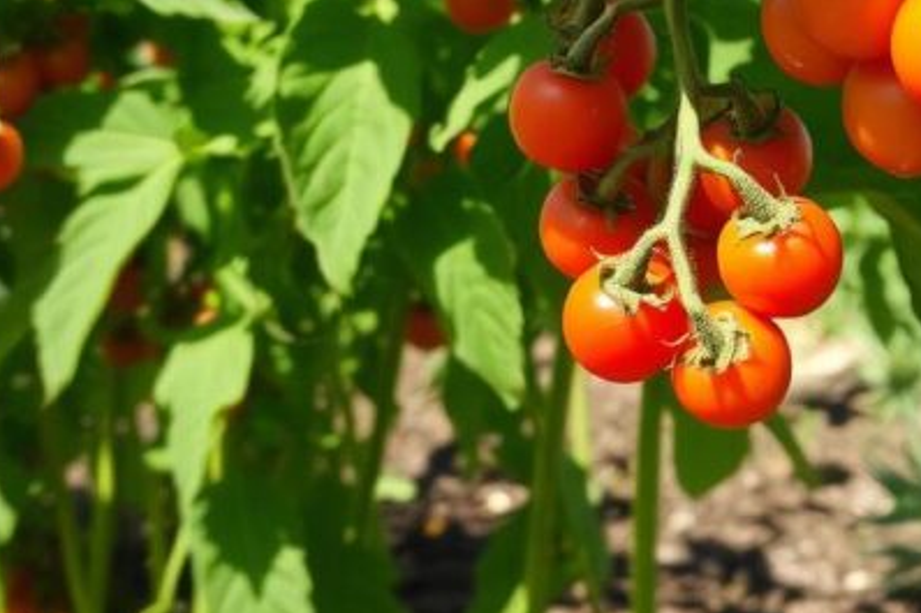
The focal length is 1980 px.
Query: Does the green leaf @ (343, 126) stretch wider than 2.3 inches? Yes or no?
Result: no
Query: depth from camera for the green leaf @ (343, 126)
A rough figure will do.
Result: 24 inches
